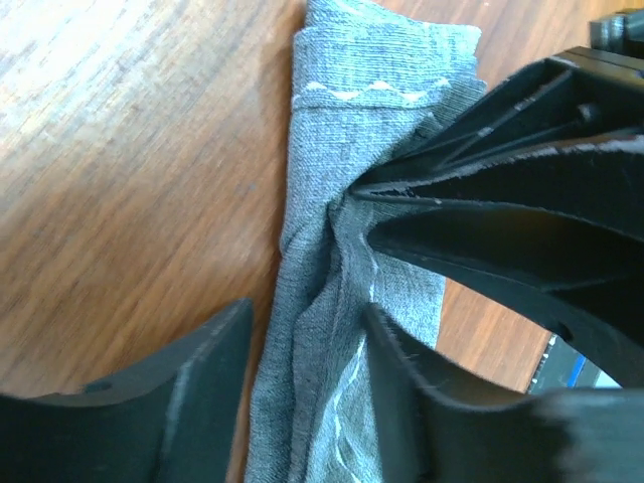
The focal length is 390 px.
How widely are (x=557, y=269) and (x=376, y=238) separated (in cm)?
6.8

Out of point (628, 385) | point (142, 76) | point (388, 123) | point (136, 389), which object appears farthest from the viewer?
point (388, 123)

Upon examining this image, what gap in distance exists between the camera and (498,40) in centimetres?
21.9

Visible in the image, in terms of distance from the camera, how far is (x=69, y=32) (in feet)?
0.35

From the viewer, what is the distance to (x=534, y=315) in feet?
0.39

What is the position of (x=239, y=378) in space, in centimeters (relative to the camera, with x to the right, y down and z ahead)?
(-2.9, 4.3, 12.6)

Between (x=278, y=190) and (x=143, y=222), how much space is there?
0.05 meters

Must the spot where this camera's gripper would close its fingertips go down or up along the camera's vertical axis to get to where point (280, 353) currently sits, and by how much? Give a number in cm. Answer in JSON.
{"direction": "down", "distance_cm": 1.9}

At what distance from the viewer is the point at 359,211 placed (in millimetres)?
162

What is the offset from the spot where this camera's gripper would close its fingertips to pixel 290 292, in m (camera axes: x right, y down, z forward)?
(-0.006, -0.006, 0.002)

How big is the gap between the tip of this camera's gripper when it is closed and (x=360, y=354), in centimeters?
3.0

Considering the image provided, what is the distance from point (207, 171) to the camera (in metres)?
0.14

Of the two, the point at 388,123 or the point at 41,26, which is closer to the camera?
the point at 41,26

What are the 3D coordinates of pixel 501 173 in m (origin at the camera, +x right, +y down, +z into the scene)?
(0.045, -0.018, 0.100)

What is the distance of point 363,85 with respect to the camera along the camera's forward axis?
0.14 meters

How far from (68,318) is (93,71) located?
0.242ft

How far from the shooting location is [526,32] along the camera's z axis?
0.23 metres

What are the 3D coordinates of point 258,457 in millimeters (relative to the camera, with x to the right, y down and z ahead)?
(-29, 86, 158)

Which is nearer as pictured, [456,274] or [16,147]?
[16,147]

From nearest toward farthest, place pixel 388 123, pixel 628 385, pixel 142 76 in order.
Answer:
pixel 628 385 < pixel 142 76 < pixel 388 123

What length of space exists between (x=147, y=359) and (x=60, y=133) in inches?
2.79

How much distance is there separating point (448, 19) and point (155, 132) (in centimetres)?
15.4

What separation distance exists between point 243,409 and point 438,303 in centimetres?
9.5

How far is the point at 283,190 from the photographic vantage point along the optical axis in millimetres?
155

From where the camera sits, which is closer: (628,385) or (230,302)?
(628,385)

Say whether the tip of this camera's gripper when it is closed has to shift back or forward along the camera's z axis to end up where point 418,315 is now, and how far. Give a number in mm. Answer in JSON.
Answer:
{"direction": "forward", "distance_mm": 21}

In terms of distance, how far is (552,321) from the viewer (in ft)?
0.37
